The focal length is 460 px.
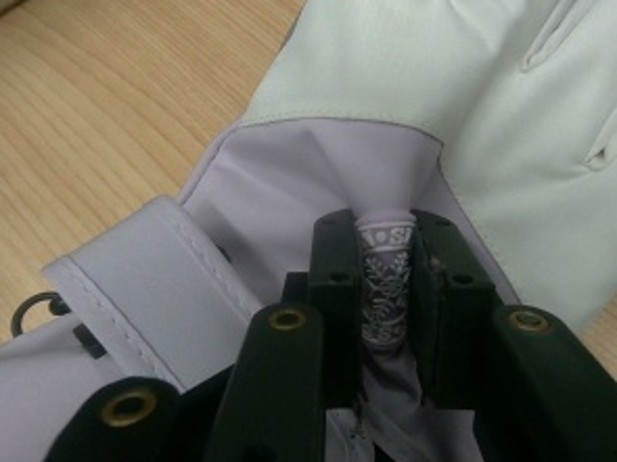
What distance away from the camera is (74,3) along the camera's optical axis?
0.750 ft

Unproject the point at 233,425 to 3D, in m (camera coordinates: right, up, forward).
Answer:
(-0.008, -0.021, 0.050)

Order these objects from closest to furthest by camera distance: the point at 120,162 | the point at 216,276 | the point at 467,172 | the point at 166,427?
the point at 166,427 < the point at 216,276 < the point at 467,172 < the point at 120,162

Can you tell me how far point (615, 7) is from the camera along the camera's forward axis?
0.362 ft

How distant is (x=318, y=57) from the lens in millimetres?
111

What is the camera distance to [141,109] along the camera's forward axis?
0.646ft

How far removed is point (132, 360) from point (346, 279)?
42mm

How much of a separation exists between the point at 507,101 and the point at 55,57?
0.666 feet

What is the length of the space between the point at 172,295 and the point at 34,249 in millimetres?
115

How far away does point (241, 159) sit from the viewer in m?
0.115

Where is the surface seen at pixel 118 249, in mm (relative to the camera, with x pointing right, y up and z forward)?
(-37, -4, 91)

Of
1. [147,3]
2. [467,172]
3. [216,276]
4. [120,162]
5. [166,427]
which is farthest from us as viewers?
[147,3]

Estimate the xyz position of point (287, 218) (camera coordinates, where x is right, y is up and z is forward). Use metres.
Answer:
(-0.005, 0.003, 0.114)

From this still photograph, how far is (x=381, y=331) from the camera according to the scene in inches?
3.77

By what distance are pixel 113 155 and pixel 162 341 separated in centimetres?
12.6

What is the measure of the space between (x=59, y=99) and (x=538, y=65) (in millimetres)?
192

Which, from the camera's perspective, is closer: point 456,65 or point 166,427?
point 166,427

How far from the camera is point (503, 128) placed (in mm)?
107

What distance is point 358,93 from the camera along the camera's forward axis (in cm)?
10.0

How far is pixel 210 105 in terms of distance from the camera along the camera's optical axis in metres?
0.194

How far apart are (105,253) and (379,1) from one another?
0.082 meters

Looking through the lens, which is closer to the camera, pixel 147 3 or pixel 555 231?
pixel 555 231

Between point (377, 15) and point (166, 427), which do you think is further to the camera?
point (377, 15)
